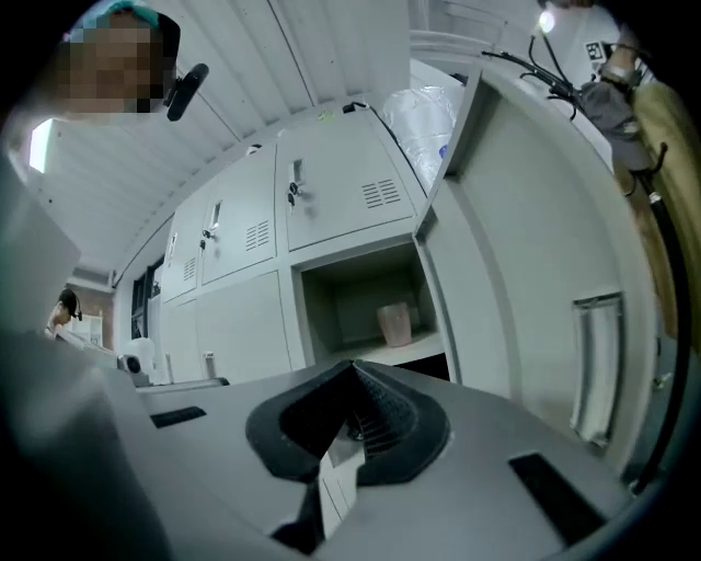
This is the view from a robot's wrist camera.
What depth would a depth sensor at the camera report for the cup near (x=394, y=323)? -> around 36.7 cm
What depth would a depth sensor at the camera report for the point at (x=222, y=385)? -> around 10.3 cm
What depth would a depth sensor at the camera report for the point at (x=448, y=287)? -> around 22.4 cm
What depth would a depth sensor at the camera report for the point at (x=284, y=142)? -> around 41.7 cm
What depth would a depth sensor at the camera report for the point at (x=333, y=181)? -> around 33.9 cm
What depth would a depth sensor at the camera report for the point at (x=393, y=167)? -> around 31.9 cm
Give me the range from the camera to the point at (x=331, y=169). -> around 34.9 cm
